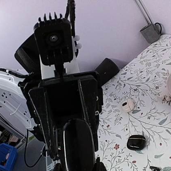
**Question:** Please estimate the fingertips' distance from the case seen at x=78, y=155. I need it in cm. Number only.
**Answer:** 2.3

